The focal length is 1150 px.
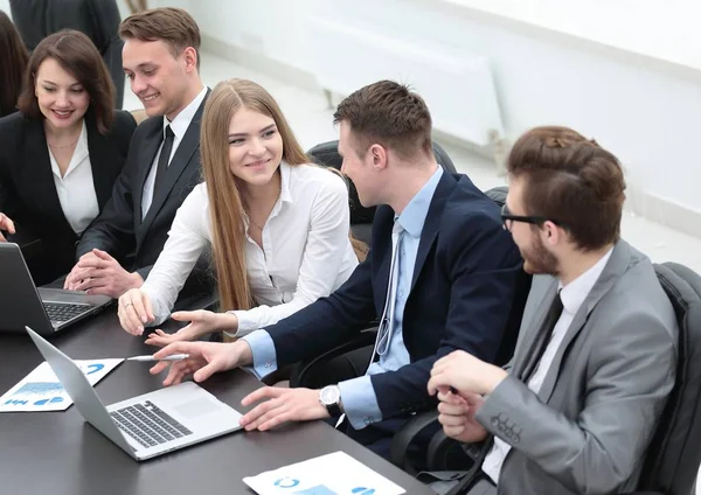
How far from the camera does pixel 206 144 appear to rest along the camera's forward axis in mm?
3119

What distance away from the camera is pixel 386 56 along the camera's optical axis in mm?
6770

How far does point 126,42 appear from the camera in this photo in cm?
386

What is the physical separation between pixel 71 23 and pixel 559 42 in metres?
2.36

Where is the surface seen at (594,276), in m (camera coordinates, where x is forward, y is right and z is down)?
(2.14, 0.45, 0.05)

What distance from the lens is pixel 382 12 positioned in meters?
6.91

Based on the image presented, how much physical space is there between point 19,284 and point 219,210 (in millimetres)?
578

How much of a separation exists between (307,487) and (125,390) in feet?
2.17

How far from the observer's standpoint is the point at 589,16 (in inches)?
215

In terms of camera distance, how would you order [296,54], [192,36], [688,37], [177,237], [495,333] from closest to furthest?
1. [495,333]
2. [177,237]
3. [192,36]
4. [688,37]
5. [296,54]

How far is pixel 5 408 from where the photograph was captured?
8.31 feet

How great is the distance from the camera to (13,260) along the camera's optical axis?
9.20 feet

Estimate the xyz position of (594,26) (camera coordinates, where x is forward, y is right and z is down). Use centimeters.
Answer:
(544, 115, -105)

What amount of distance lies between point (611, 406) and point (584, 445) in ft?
0.27

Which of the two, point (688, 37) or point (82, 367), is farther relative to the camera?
point (688, 37)

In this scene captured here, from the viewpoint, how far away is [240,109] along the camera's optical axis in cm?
309

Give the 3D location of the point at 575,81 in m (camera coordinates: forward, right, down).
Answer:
(5.66, 1.11, -0.82)

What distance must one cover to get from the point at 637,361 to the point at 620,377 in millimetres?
41

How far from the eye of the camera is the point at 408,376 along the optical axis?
8.52 feet

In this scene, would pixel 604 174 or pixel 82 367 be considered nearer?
pixel 604 174

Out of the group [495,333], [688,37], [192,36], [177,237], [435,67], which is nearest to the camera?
[495,333]

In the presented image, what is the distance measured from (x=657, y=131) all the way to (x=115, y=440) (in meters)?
3.63

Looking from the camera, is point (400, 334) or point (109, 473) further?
point (400, 334)
